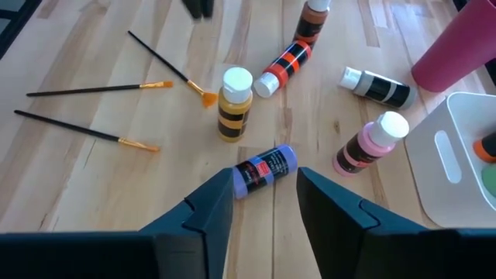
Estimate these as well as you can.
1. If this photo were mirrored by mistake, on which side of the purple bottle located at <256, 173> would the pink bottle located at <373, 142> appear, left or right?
left
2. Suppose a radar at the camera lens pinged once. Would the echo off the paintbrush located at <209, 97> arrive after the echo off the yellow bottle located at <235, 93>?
yes
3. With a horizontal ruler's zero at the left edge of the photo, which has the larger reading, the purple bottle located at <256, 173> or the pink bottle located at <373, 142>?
the pink bottle
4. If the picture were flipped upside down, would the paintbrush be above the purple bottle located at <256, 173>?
no
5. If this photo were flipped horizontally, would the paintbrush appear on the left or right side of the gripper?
right
